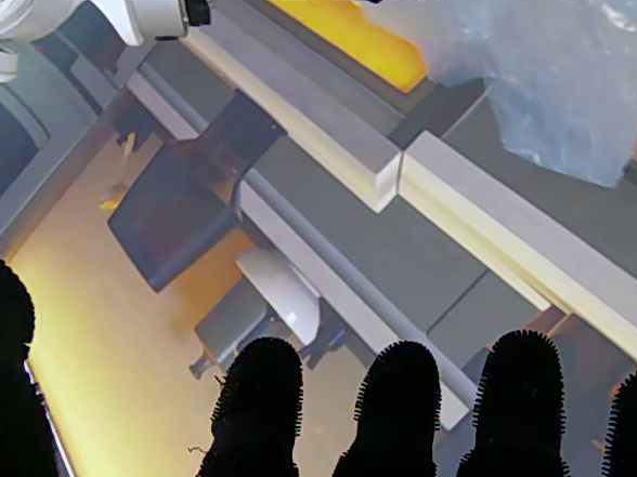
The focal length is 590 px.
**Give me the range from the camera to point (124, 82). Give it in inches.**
About 37.2 in.

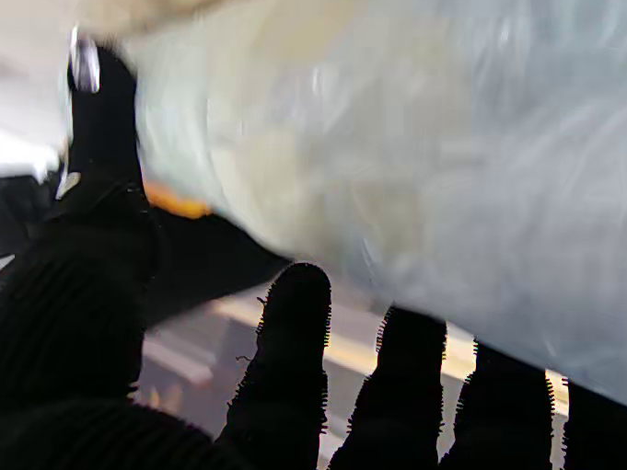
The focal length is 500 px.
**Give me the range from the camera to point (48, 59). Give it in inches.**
About 14.3 in.

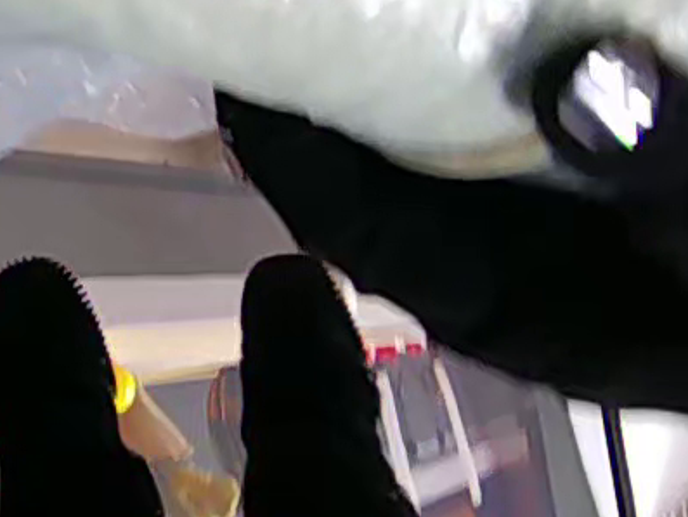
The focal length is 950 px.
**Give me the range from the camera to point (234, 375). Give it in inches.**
About 27.3 in.

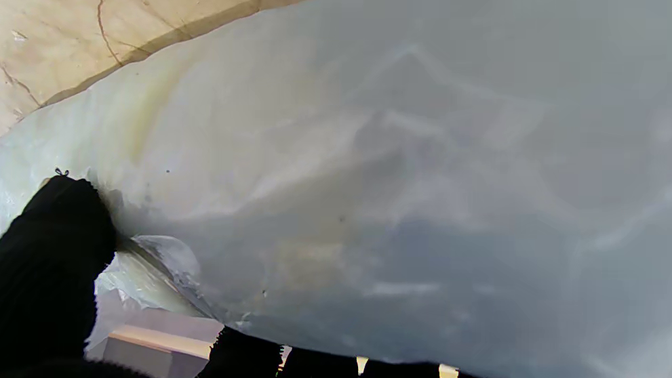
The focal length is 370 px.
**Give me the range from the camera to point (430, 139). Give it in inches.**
About 2.8 in.

